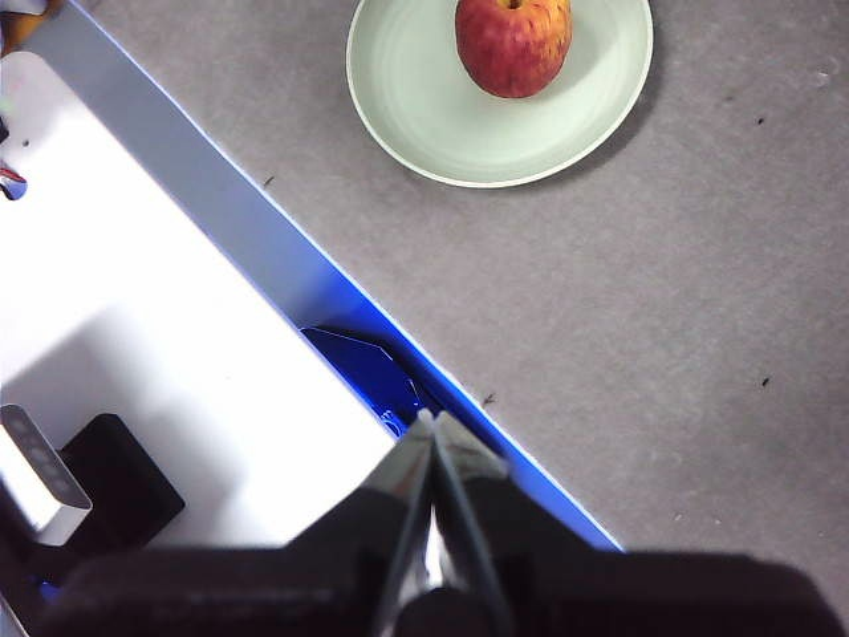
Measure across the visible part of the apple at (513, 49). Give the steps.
Actual size ≈ 6.9 cm
Opposite edges: (457, 49), (569, 49)
Size in the image = 569 − 457 = 112 px
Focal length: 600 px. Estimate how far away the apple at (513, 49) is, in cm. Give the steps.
Depth = focal length × actual size ÷ size in the image = 600 × 6.9 ÷ 112 = 37.0 cm
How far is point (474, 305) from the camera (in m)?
0.392
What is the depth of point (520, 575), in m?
0.064
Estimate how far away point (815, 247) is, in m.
0.366
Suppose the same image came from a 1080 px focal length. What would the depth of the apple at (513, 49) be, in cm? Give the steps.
Depth = focal length × actual size ÷ size in the image = 1080 × 6.9 ÷ 112 = 66.5 cm
